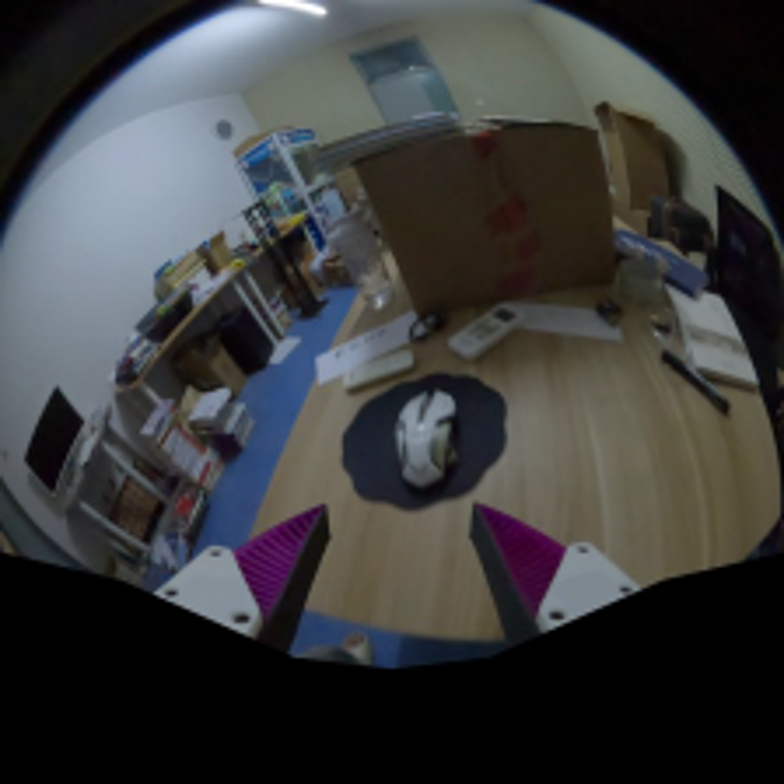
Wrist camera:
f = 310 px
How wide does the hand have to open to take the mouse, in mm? 61 millimetres
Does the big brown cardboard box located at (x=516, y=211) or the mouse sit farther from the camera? the big brown cardboard box
